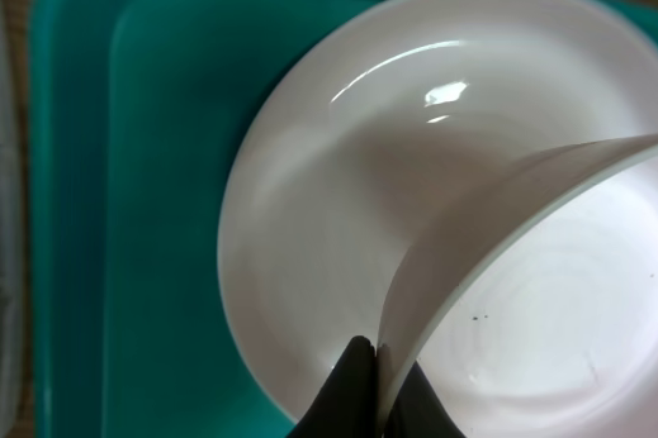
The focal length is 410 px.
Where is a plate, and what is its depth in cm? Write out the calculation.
Position in the image: (477, 75)
Endpoints: (222, 293), (607, 10)
Apparent size = √((607 − 222)² + (293 − 10)²) = 478 px
Real size ≈ 17.4 cm
Depth = focal length × real size ÷ apparent size = 410 × 17.4 ÷ 478 = 14.9 cm
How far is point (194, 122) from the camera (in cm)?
14.4
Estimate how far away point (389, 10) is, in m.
0.134
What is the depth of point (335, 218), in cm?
15.6
